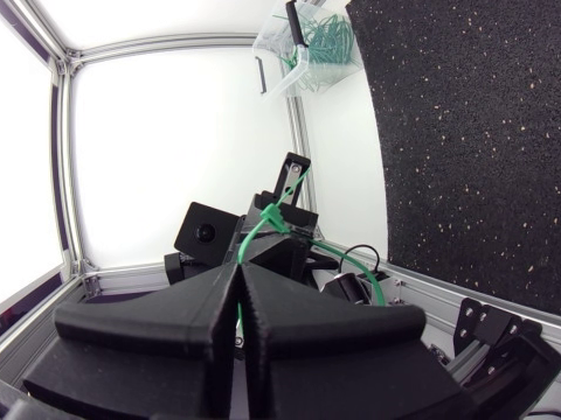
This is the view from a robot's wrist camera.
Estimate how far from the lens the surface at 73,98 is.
593 millimetres
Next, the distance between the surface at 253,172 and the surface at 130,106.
442 millimetres
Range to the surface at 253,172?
824 millimetres
